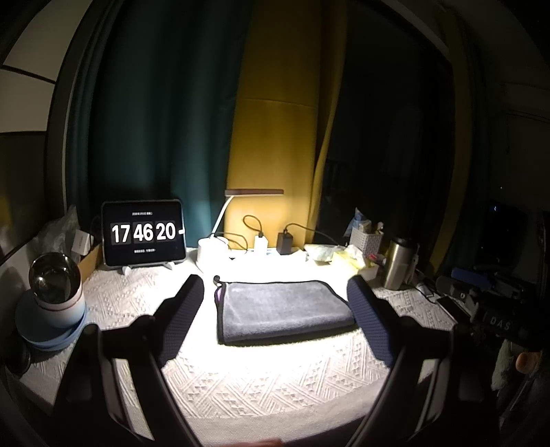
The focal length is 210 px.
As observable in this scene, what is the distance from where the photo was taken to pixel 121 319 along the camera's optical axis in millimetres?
315

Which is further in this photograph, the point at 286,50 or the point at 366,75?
the point at 366,75

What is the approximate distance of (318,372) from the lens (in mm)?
299

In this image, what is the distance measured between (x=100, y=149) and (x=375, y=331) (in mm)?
723

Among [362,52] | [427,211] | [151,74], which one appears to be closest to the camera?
[151,74]

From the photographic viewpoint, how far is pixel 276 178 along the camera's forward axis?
25.12 inches

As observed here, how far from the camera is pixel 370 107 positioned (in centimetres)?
71.5

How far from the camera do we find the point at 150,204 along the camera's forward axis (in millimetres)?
540

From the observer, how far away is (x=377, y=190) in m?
0.83

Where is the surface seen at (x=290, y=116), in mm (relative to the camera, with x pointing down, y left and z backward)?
(-308, -52, -561)

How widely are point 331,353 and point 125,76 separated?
34.51 inches

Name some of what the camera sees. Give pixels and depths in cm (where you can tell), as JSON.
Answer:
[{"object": "worktop", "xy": [261, 381], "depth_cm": 27.4}, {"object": "grey towel", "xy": [283, 311], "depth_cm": 45.1}, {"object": "power strip", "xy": [272, 250]}, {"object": "blue saucer", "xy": [31, 323]}]

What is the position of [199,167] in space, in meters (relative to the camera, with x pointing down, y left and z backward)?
(-0.160, 0.218, -0.582)

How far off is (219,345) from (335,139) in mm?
718

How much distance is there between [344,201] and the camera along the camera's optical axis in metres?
0.79

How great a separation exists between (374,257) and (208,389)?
70.1 cm

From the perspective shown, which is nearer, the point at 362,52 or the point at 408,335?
the point at 408,335

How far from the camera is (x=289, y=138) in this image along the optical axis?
58.7 centimetres
